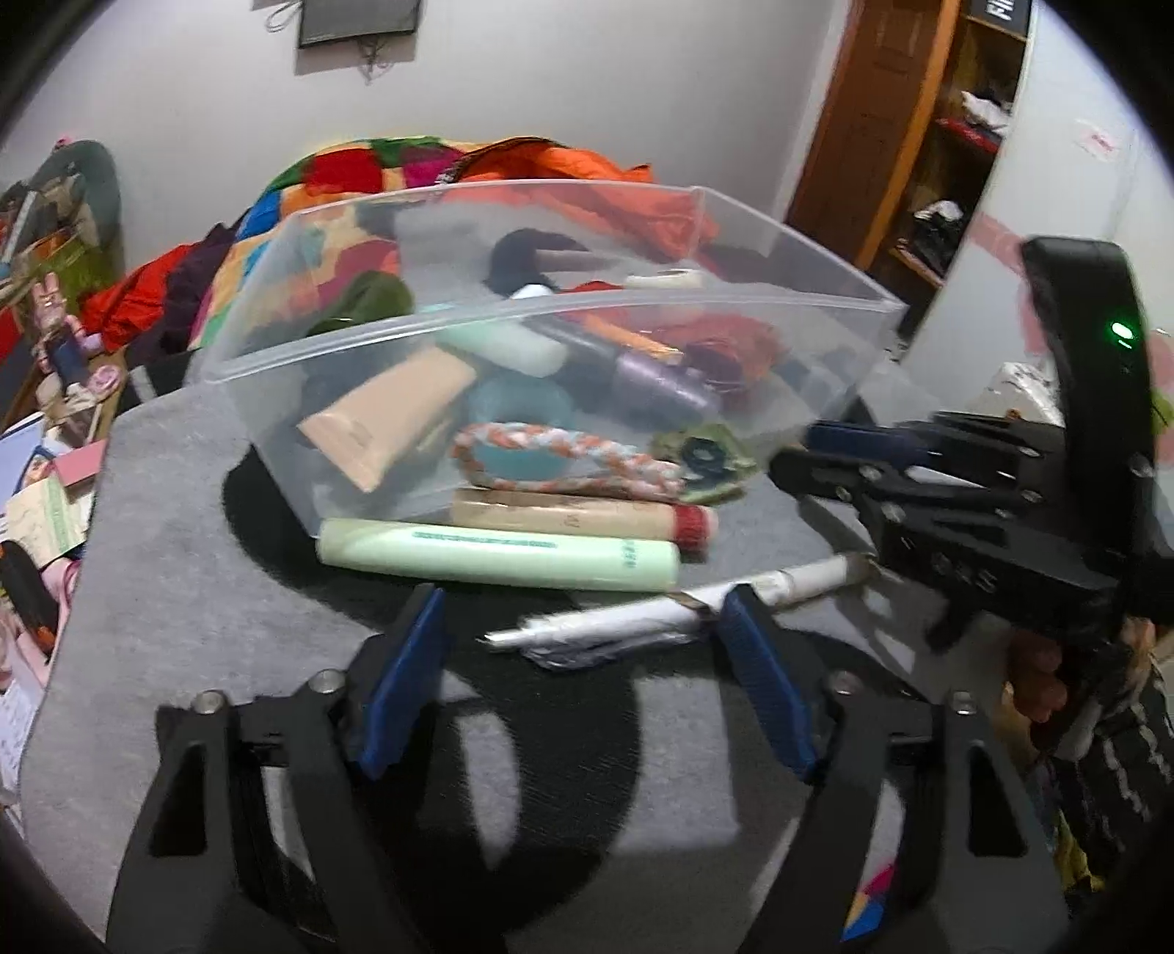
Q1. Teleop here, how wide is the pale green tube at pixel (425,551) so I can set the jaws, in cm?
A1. 1.4 cm

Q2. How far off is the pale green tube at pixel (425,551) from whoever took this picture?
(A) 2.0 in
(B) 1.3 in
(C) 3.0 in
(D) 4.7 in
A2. (D) 4.7 in

